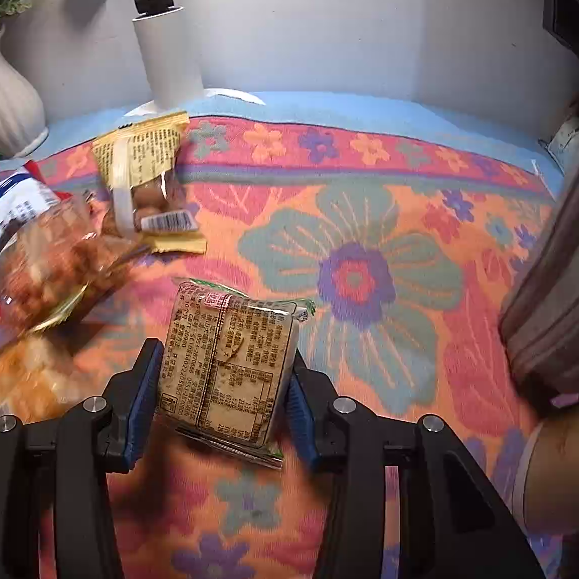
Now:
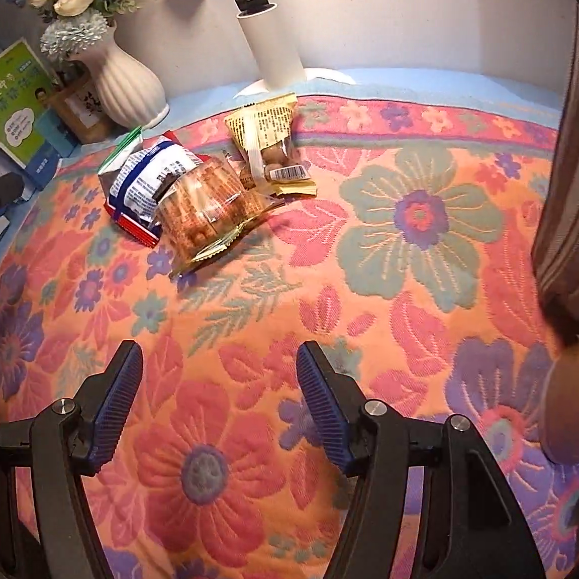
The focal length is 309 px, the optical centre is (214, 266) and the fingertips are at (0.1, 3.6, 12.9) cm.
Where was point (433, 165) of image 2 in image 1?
[368, 208]
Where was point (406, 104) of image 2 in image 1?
[330, 130]
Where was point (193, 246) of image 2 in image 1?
[24, 315]
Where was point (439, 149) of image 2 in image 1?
[373, 186]
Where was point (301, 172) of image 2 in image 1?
[185, 220]
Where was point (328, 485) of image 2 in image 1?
out of view
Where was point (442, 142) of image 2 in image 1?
[377, 177]
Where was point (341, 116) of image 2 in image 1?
[245, 144]
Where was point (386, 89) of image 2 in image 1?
[305, 112]
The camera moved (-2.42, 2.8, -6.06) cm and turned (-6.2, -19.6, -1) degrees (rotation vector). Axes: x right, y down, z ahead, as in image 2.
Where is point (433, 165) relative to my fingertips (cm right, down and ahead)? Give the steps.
In image 1: (368, 208)
Lens distortion: too large to triangulate
Depth ≈ 17.9 cm
Right of the camera ≈ 16.4 cm
Down from the camera ≈ -7.5 cm
From the fingertips = (right, down, depth) - fingertips = (16.4, -7.5, 17.9) - (0.1, 3.6, 12.9) = (16.3, -11.1, 5.0) cm
Is that point where the fingertips would close? no
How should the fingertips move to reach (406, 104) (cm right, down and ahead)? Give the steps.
In image 1: (330, 130)
Lens distortion: too large to triangulate
Depth ≈ 20.5 cm
Right of the camera ≈ 16.8 cm
Down from the camera ≈ -14.2 cm
From the fingertips = (right, down, depth) - fingertips = (16.8, -14.2, 20.5) - (0.1, 3.6, 12.9) = (16.7, -17.8, 7.6) cm
Is that point where the fingertips would close? no
